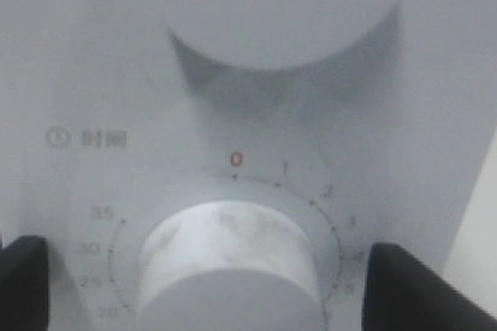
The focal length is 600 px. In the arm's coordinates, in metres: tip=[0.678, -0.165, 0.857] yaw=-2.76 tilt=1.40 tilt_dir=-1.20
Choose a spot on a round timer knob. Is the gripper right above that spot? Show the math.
Round timer knob: pixel (230, 278)
Spot straight below the gripper: (213, 279)
Error right in the picture ≈ 0.001 m
Error up in the picture ≈ -0.012 m
Picture right, in the arm's axes = (cos(yaw), sin(yaw)) = (cos(-2.76), sin(-2.76)) = (-0.928, -0.372)
Picture up, in the arm's axes = (-sin(yaw), cos(yaw)) = (0.372, -0.928)
Move = error right × picture right + error up × picture up = 0.001 × (-0.928, -0.372) + (-0.012) × (0.372, -0.928) = (-0.005, 0.011) m
Goal = tip + move = (0.678, -0.165) + (-0.005, 0.011) = (0.673, -0.154) m
Distance to move = √((-0.005)² + 0.011²) = 0.012 m
Lined up (within 0.02 m)? 0.012 < 0.02, so yes
